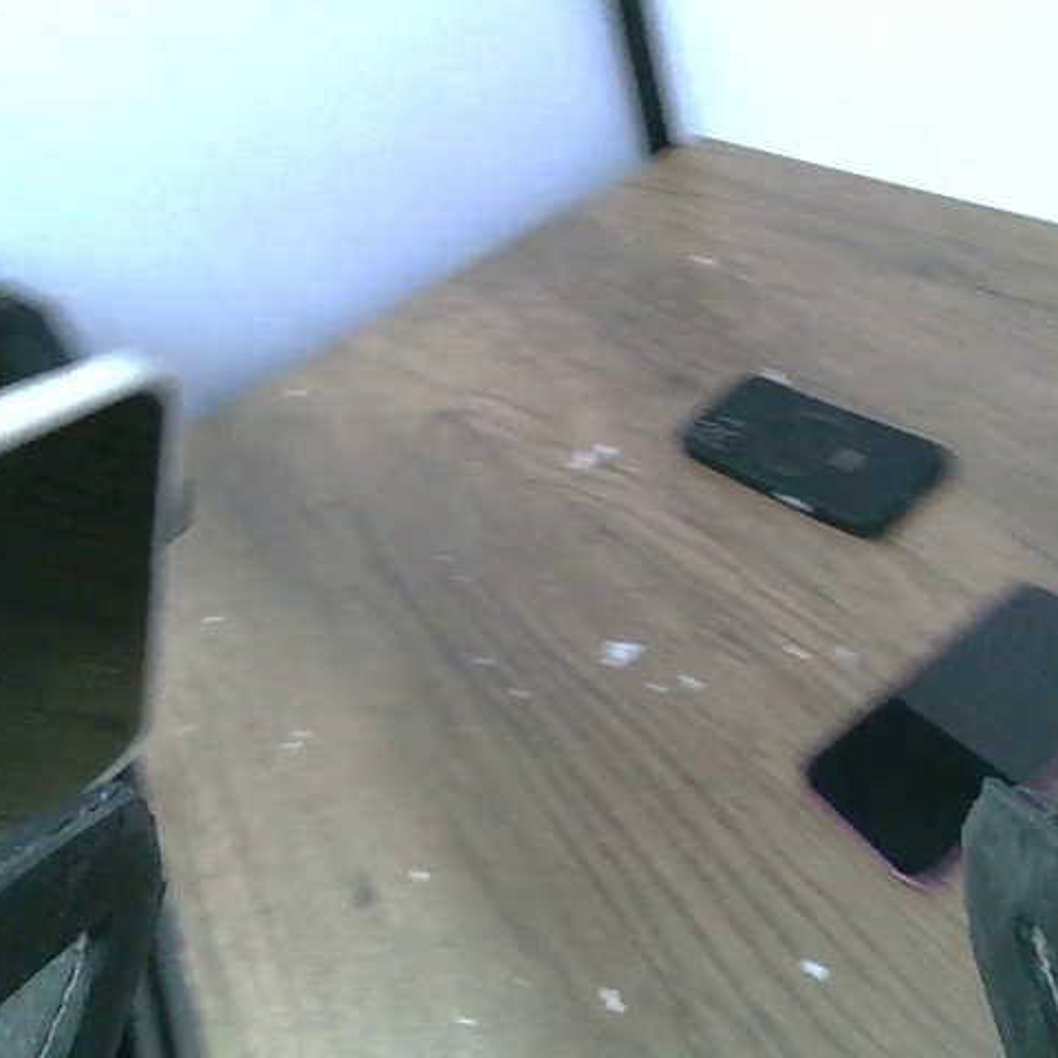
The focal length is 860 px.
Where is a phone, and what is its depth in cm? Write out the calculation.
Location: (1006, 704)
Opposite edges: (932, 660), (1036, 780)
Size in pixels = √((1036 - 932)² + (780 - 660)²) = 159 px
Actual size ≈ 6.5 cm
Depth = focal length · actual size / size in pixels = 860 · 6.5 / 159 = 35.2 cm
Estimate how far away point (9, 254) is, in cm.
69.9
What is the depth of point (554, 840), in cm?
38.6
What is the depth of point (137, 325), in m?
0.775
